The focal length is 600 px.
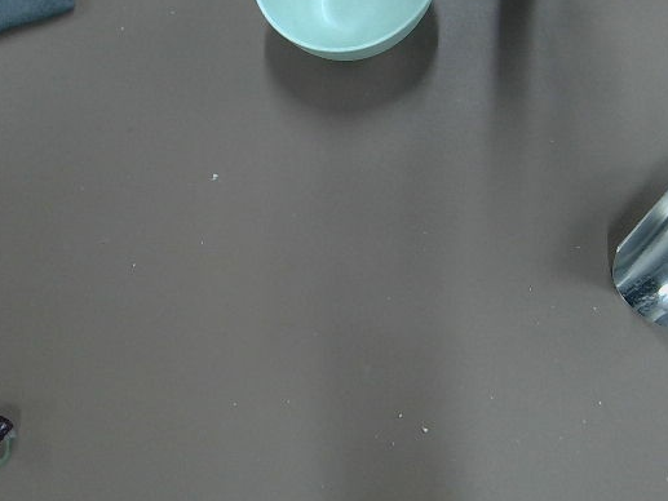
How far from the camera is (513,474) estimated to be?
1.328 feet

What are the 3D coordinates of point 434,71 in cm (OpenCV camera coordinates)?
(7.6, -13.5, 44.6)

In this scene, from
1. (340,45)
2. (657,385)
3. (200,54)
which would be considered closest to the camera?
(657,385)

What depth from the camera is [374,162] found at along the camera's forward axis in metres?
0.45

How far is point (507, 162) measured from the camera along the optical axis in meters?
0.43

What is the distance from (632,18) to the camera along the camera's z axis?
0.42m

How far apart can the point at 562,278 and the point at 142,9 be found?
15.73 inches

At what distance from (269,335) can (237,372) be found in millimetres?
37

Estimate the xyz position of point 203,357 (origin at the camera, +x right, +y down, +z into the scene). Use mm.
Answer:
(-99, 81, 458)

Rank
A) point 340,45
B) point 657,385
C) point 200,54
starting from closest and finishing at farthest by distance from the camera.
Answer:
point 657,385
point 340,45
point 200,54

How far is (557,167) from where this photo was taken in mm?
421

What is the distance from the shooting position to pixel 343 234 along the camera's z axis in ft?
1.47

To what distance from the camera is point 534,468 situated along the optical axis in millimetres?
403

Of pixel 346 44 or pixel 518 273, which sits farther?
pixel 346 44

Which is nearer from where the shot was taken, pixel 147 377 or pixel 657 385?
pixel 657 385

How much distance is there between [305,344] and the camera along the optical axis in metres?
0.44

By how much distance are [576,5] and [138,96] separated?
0.35 meters

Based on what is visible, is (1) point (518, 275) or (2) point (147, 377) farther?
(2) point (147, 377)

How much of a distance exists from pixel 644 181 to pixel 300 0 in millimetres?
282

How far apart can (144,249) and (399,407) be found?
233 mm

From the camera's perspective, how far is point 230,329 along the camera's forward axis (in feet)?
1.50

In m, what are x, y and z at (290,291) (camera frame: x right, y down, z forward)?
(-0.033, 0.031, 0.450)

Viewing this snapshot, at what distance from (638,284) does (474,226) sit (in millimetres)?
113
